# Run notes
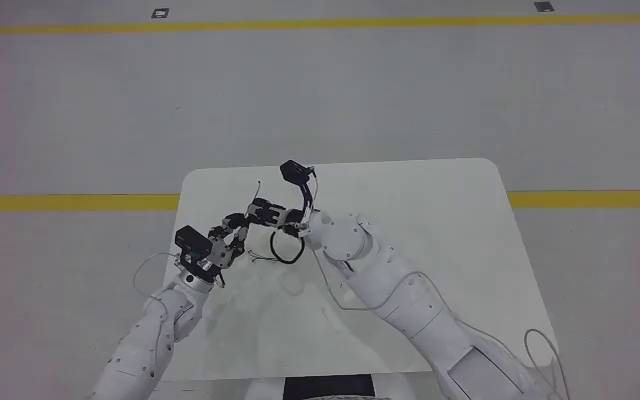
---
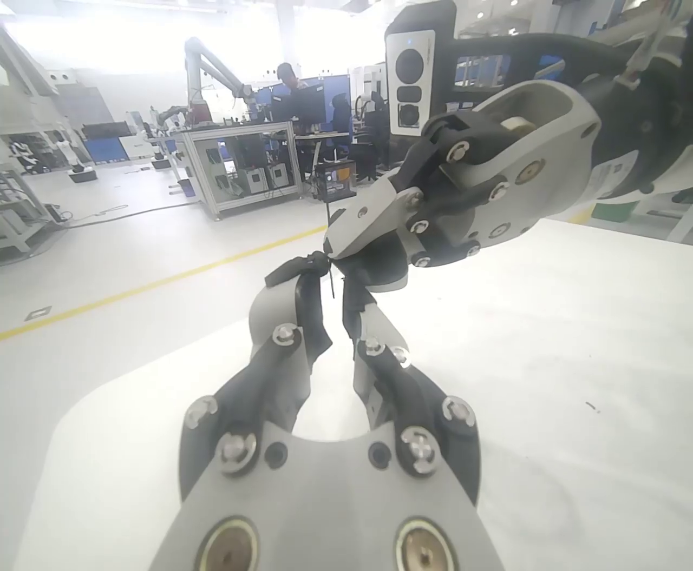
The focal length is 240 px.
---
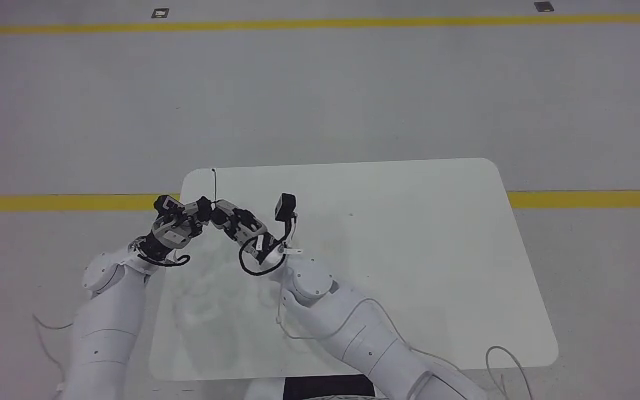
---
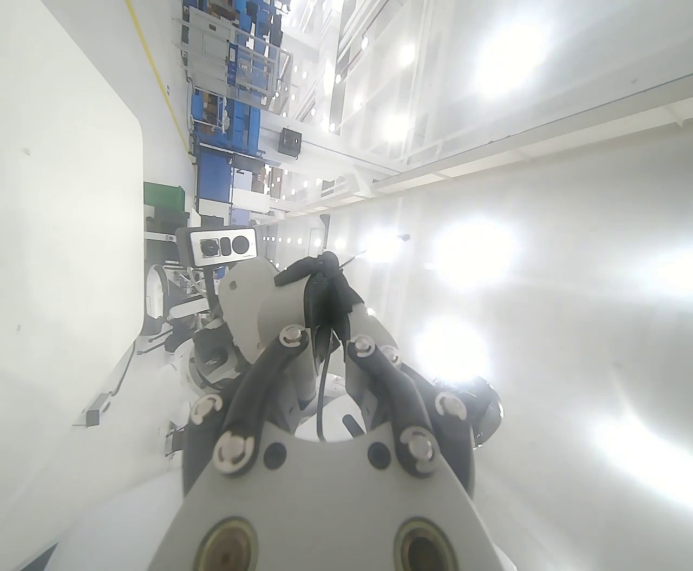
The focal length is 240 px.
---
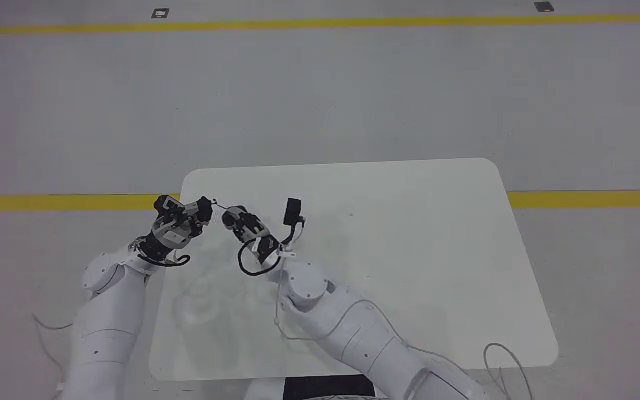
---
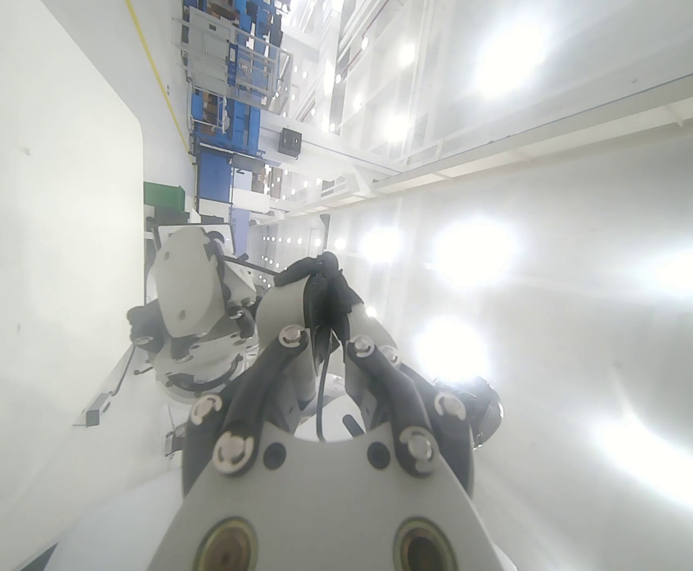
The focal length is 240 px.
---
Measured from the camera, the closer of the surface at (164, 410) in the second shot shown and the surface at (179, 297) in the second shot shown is the surface at (164, 410) in the second shot shown.
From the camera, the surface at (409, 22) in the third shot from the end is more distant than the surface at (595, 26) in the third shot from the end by 201.3 cm.
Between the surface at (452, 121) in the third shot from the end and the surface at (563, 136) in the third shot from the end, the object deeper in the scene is the surface at (452, 121) in the third shot from the end.
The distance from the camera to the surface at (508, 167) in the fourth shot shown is 226.6 cm.
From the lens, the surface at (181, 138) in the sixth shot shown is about 387.3 cm away.
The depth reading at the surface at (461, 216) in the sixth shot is 292.4 cm.
